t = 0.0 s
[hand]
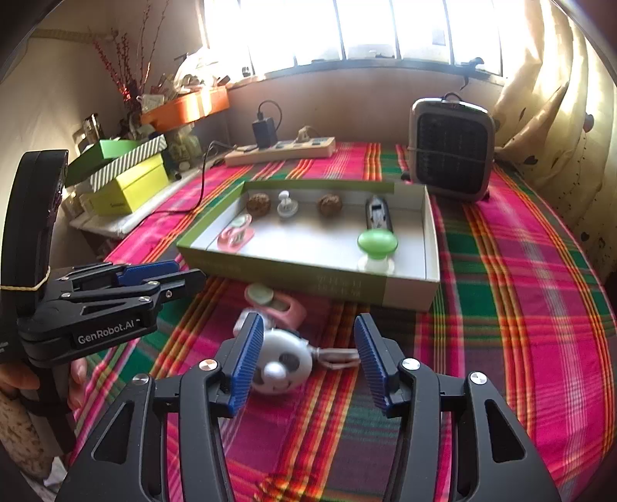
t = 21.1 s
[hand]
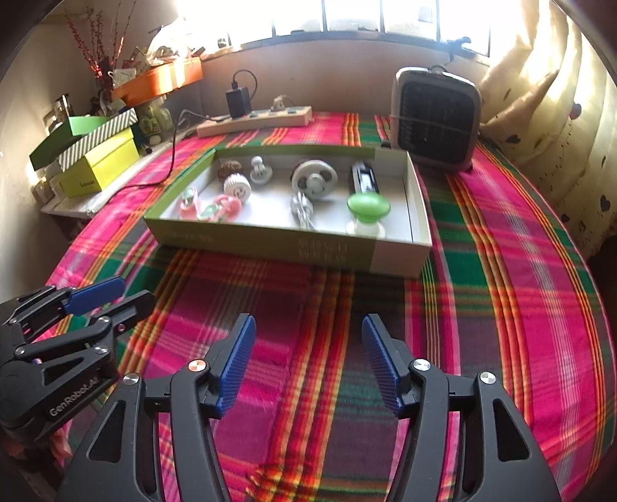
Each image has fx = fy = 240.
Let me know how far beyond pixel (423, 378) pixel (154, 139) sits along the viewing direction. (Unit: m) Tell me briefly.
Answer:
0.423 metres more distance.
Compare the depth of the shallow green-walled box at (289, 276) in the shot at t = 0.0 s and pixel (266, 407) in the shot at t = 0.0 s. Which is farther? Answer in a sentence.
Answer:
The more distant is the shallow green-walled box at (289, 276) in the shot at t = 0.0 s.
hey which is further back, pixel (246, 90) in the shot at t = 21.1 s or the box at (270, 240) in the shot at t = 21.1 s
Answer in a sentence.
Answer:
Pixel (246, 90) in the shot at t = 21.1 s, it's more distant.
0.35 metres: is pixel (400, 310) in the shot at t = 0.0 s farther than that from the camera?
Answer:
no
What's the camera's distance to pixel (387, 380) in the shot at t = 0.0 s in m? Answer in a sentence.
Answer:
I'd estimate 0.069 metres.
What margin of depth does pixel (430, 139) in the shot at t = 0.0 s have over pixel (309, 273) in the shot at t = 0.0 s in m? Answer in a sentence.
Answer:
The gap is 0.065 metres.
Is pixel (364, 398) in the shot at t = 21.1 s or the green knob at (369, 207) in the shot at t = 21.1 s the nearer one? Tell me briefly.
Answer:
pixel (364, 398) in the shot at t = 21.1 s
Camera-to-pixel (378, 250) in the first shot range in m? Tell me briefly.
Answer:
Depth: 0.175 metres.
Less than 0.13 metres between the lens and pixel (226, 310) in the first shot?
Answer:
no
